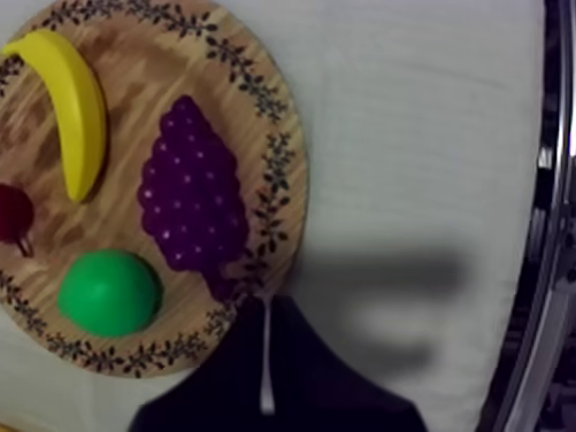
How far is the point at 77,131 from where the picture was taken?
Options: 7 inches | 11 inches | 5 inches
-> 11 inches
I'd like the distance from the camera to the point at 484,334.
Options: 12 inches | 22 inches
-> 12 inches
What's the length of the vector from the point at 484,334 to the point at 199,268?
Options: 9 inches | 4 inches
-> 9 inches
How far is the point at 548,351 to the point at 164,109?
Options: 14 inches | 29 inches | 61 inches | 129 inches
-> 14 inches
Estimate the camera's range to the point at 548,351.
Options: 4 inches | 7 inches | 2 inches | 12 inches
-> 12 inches
